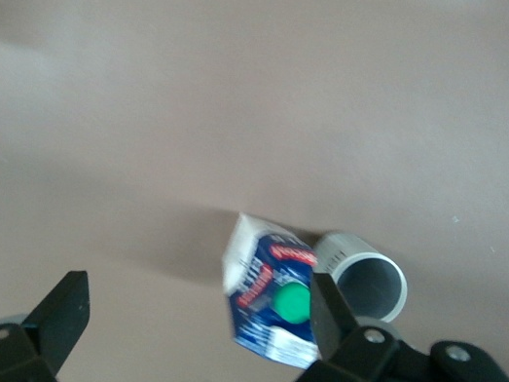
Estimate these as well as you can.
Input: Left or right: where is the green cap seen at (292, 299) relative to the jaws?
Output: Right.
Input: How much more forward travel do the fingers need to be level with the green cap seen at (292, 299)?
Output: 5.4 in.
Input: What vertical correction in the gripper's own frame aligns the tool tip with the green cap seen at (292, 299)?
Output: 2.8 in down.
